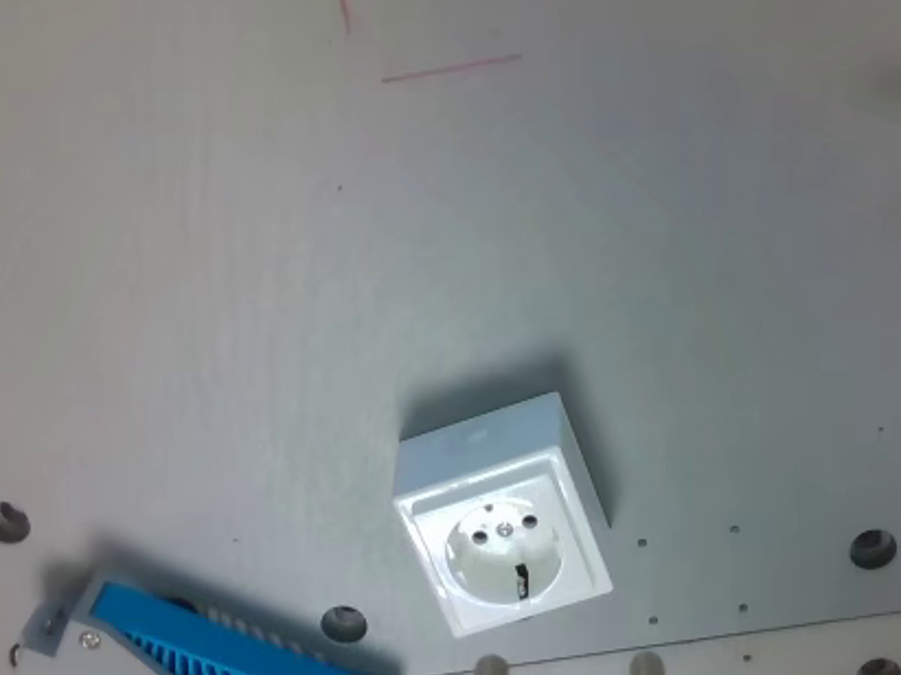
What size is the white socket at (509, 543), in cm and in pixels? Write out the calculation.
Physical size ≈ 7.4 cm
Endpoints: (470, 419), (533, 615)
Apparent size = √((533 - 470)² + (615 - 419)²) = 206 px
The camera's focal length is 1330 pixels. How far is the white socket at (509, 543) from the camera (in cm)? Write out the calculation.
Distance from the camera = focal length · physical size / apparent size = 1330 · 7.4 / 206 = 47.8 cm
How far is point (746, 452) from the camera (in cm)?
49.4
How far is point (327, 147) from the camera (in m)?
0.44
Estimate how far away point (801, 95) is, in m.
0.43
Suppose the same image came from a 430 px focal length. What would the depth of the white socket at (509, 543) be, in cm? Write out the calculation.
Distance from the camera = focal length · physical size / apparent size = 430 · 7.4 / 206 = 15.4 cm
